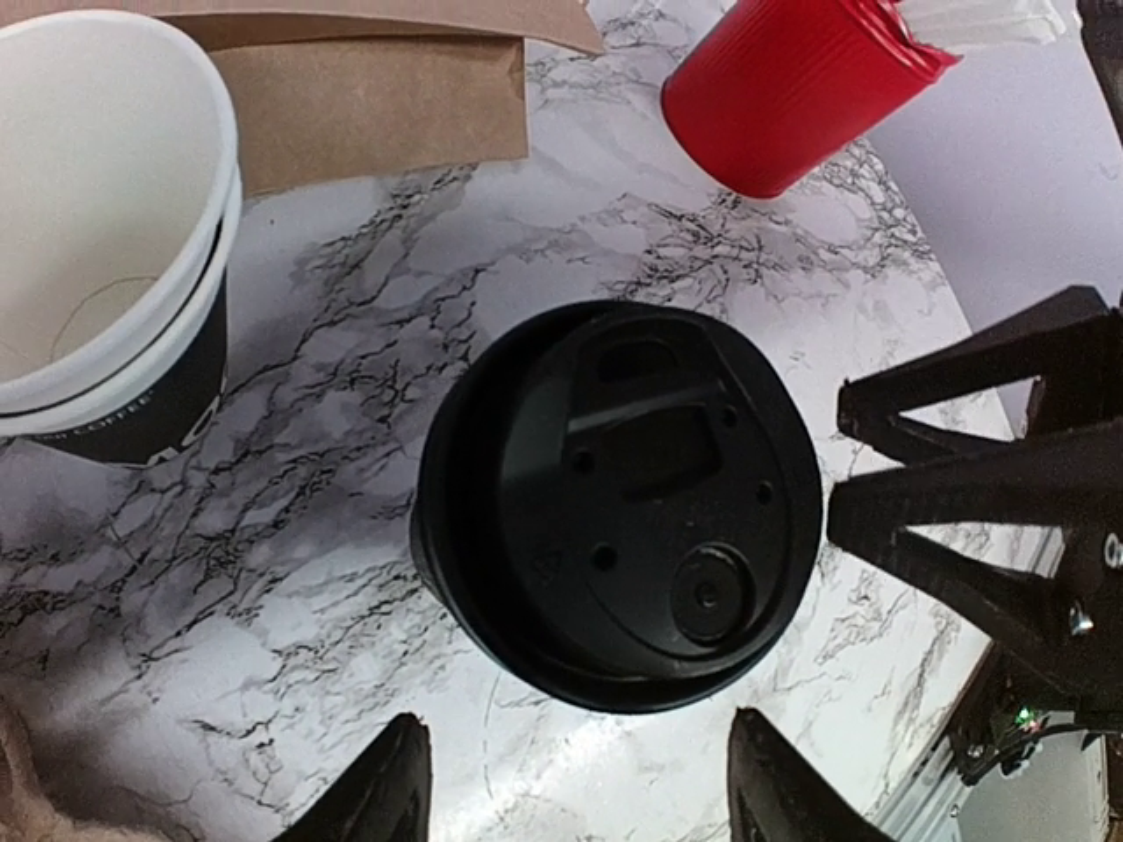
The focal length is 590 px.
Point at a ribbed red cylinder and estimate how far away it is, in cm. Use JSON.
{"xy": [793, 78], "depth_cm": 24.9}
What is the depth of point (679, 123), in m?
0.312
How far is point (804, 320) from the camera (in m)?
0.325
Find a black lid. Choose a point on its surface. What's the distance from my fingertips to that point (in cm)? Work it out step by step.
Where the fingertips would meet: pixel (577, 740), depth ≈ 9.3 cm
Black lid: pixel (618, 516), depth ≈ 10.2 cm
Ahead = object depth - fingertip depth = 10.2 - 9.3 = 0.9 cm
Right of the fingertips ≈ 0.7 cm
Down from the fingertips ≈ -3.9 cm
Total distance = sqrt(ahead^2 + right^2 + down^2) = sqrt(0.9^2 + 0.7^2 + (-3.9)^2) = 4.1 cm
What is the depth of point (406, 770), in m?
0.079
